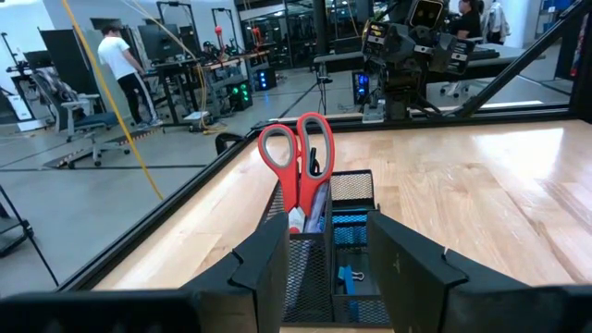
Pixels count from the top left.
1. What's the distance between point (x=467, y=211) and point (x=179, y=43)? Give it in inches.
184.3
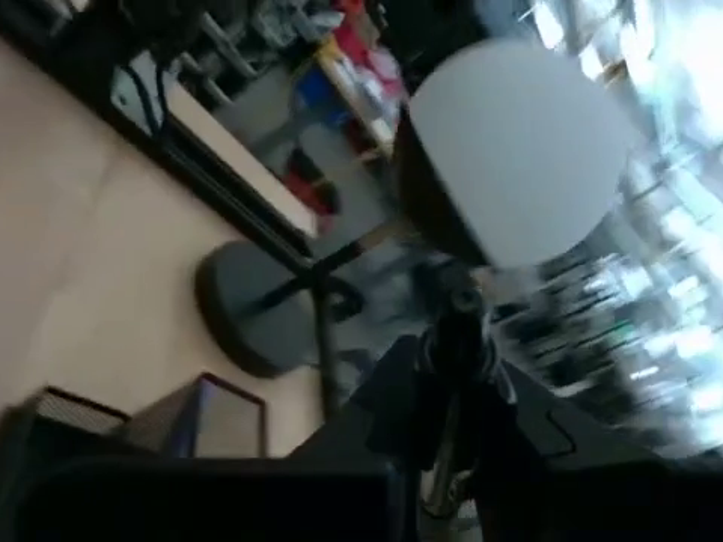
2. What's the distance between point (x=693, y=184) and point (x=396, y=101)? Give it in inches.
87.8
